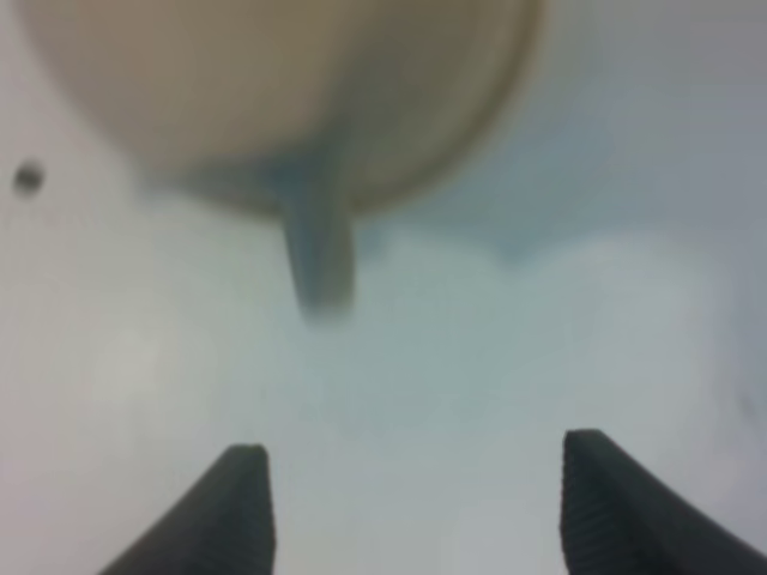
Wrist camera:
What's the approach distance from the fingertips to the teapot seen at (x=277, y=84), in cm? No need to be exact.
7 cm or so.
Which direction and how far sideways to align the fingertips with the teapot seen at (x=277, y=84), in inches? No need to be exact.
Just about 1 in left.
